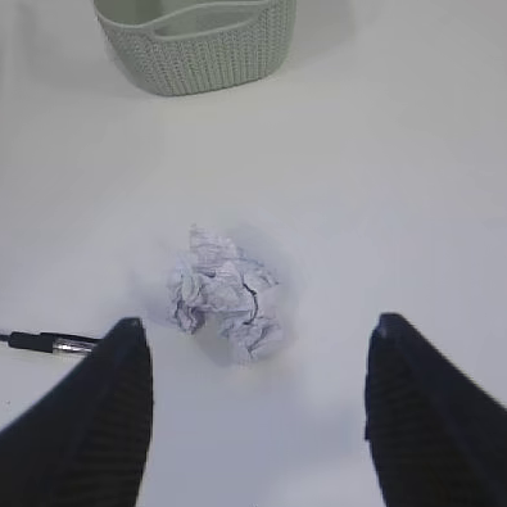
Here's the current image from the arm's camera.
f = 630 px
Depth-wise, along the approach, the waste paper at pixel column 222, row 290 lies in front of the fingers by 0.222 m.
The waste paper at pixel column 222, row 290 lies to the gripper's left.
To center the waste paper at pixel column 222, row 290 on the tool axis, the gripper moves 0.015 m to the left and 0.132 m down.
